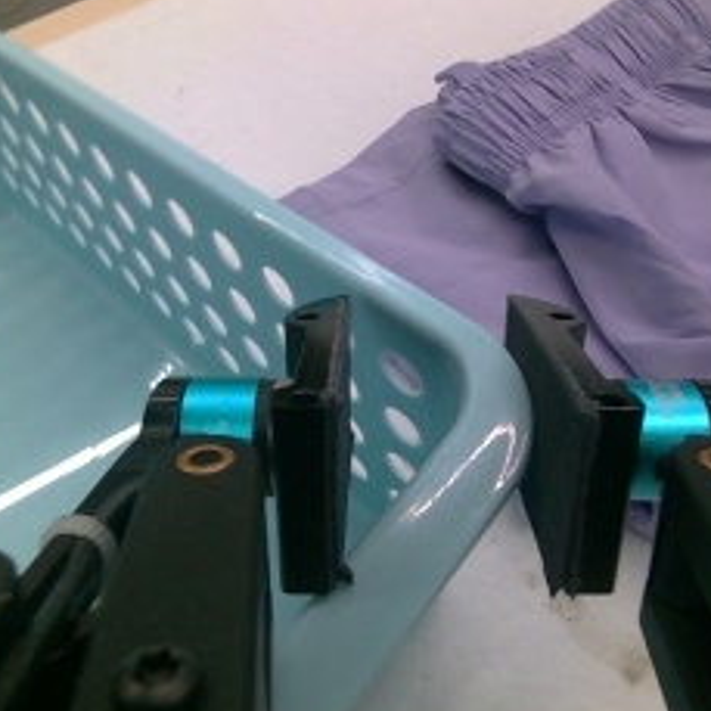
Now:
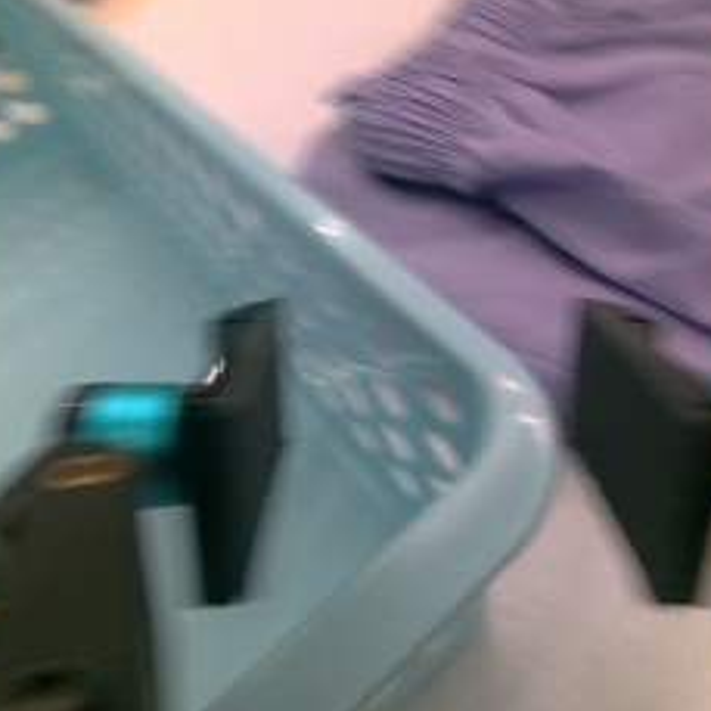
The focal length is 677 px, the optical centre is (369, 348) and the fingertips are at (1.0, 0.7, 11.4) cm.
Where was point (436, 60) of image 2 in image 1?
[550, 70]
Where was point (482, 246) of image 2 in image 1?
[511, 263]
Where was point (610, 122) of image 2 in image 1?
[695, 183]
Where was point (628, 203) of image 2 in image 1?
[653, 272]
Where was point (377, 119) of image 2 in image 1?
[463, 110]
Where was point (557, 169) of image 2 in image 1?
[599, 214]
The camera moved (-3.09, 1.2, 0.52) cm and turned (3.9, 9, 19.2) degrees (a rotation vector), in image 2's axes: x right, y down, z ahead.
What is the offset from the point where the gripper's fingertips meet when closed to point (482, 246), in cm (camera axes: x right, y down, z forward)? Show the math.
In image 1: (511, 263)
Lens distortion: small
Corrected for the turn = (511, 263) rotated by (-3.9, -9, -19.2) degrees = (377, 286)
Disparity in x = 377 − 482 = -105 px
Pixels from centre = 377 − 369 = 8 px
Depth = (focal length × move right − pixels from centre × move ahead) ÷ disparity = (677 × (-3.09) − 8 × 0.52) ÷ (-105) = (-2091.93 − 4.16) ÷ (-105) = -2096.09 ÷ (-105) = 20.0 cm
Right of the camera = (x − centre x) × depth ÷ focal length = (482 − 369) × 20.0 ÷ 677 = 3.3 cm
Down from the camera = (y − centre y) × depth ÷ focal length = (246 − 348) × 20.0 ÷ 677 = -3.0 cm
Offset = (right, down, depth) − fingertips = (3.3, -3.0, 20.0) − (1.0, 0.7, 11.4) = (2.3, -3.7, 8.6) cm
Between the fingers? no
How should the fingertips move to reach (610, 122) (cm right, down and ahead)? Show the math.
In image 1: (695, 183)
Lens distortion: small
Corrected for the turn = (695, 183) rotated by (-3.9, -9, -19.2) degrees = (511, 164)
Disparity in x = 511 − 610 = -99 px
Pixels from centre = 511 − 369 = 142 px
Depth = (focal length × move right − pixels from centre × move ahead) ÷ disparity = (677 × (-3.09) − 142 × 0.52) ÷ (-99) = (-2091.93 − 73.84) ÷ (-99) = -2165.77 ÷ (-99) = 21.9 cm
Right of the camera = (x − centre x) × depth ÷ focal length = (610 − 369) × 21.9 ÷ 677 = 7.8 cm
Down from the camera = (y − centre y) × depth ÷ focal length = (122 − 348) × 21.9 ÷ 677 = -7.3 cm
Offset = (right, down, depth) − fingertips = (7.8, -7.3, 21.9) − (1.0, 0.7, 11.4) = (6.8, -8.0, 10.5) cm
Between the fingers? no
